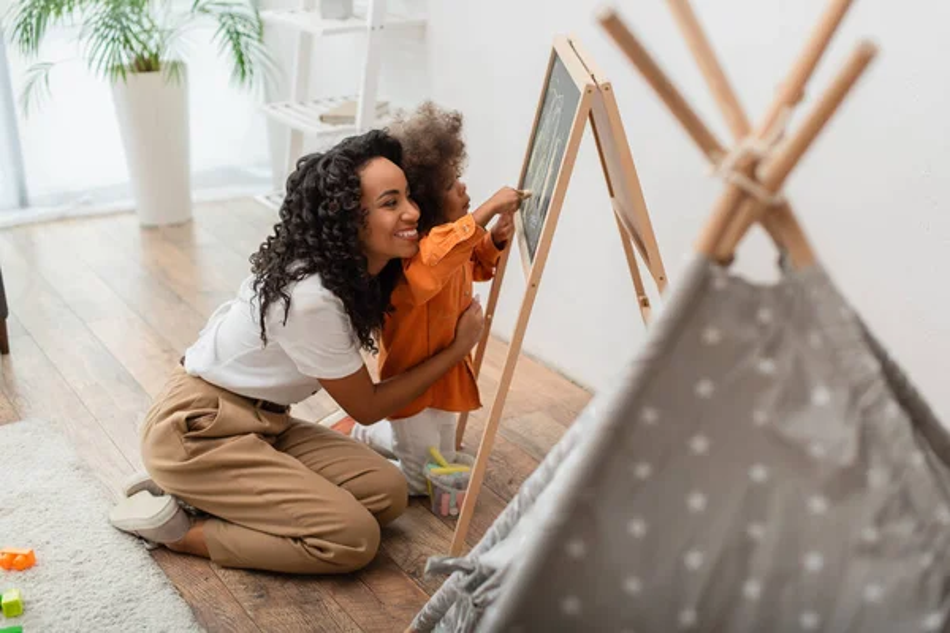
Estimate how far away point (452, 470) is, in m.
2.27
